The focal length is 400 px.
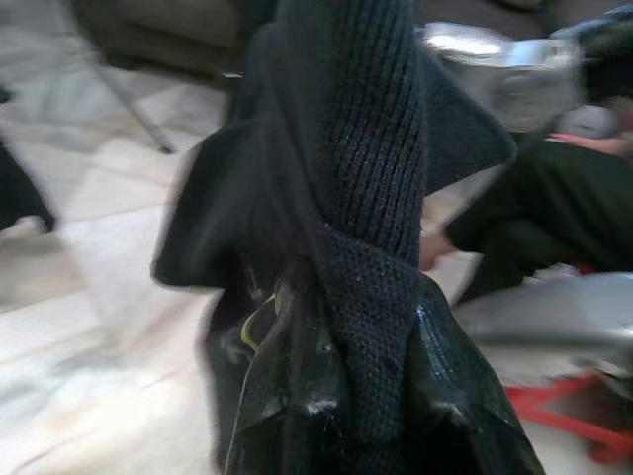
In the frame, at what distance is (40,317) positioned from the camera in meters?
0.911

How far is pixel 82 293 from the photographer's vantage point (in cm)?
95.4

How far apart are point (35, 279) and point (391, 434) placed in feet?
3.727

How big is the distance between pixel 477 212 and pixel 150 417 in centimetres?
81.5

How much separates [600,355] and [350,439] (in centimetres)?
38.8

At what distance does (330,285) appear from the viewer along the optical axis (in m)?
0.064

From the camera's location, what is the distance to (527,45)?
0.835 ft

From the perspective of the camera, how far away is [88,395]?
83.4 centimetres

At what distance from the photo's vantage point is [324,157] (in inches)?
2.62

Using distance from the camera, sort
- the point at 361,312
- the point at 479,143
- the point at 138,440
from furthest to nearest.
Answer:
the point at 138,440 > the point at 479,143 > the point at 361,312

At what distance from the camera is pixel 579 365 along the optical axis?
0.374 m

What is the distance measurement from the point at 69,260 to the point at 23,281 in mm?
105

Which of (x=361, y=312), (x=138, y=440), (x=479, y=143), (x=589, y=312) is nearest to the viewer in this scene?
(x=361, y=312)

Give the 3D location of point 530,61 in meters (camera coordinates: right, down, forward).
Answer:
(0.131, -0.109, 0.247)

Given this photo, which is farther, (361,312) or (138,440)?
(138,440)

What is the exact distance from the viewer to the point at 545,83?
0.247m

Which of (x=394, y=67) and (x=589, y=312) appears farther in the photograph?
(x=589, y=312)

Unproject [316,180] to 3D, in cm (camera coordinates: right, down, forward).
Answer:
(0.0, -1.0, 6.8)

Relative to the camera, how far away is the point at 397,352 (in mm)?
61

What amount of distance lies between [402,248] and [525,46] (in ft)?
0.838

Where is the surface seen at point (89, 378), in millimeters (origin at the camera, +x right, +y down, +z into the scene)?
(-486, 298, 851)

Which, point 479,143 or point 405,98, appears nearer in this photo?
point 405,98
